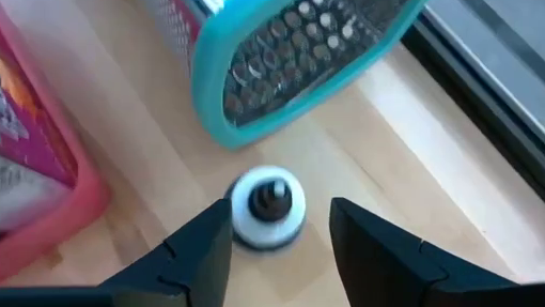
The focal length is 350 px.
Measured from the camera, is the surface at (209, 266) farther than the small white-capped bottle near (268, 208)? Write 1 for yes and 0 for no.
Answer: 0
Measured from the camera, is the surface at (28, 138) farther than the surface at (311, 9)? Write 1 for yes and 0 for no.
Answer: 0
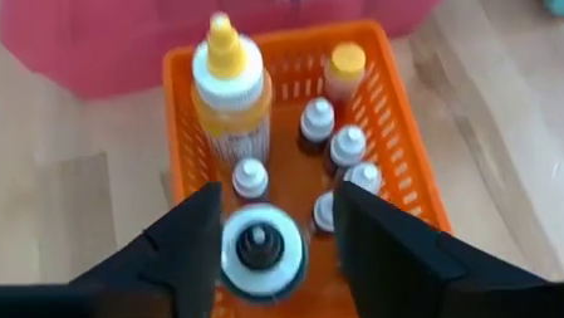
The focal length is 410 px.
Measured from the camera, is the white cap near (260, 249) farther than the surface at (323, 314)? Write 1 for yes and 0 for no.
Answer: 0
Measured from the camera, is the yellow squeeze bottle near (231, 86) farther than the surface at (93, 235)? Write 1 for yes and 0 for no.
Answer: 0
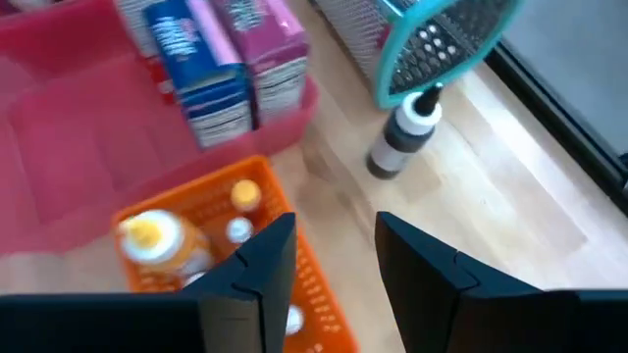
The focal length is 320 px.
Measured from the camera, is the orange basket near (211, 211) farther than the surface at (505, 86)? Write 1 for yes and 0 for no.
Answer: 0
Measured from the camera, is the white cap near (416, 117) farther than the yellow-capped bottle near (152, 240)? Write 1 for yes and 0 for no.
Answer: 1
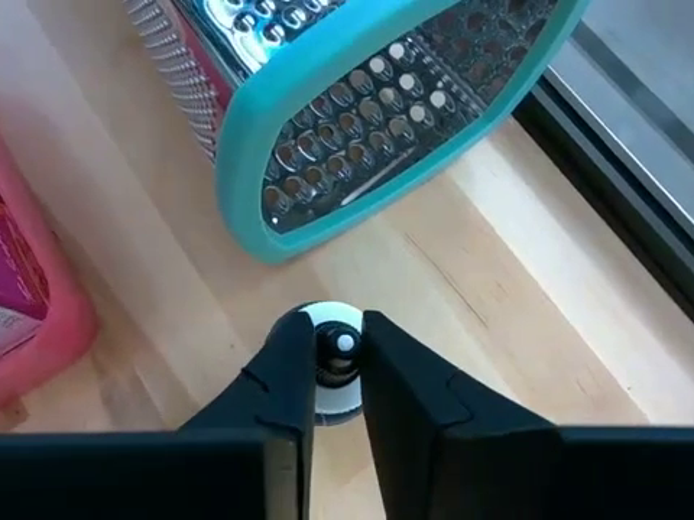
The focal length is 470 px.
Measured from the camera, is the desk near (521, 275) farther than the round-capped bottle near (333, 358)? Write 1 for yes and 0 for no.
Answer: 1
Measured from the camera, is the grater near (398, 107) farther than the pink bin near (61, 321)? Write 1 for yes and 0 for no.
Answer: 1
